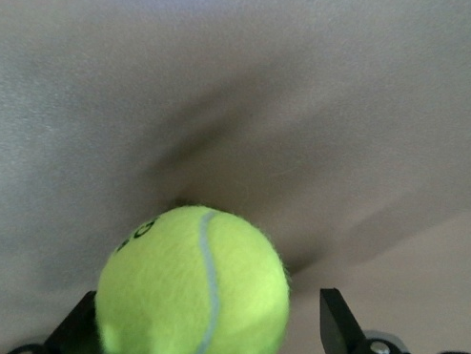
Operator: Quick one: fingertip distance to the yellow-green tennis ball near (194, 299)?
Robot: It's 5.9 cm.
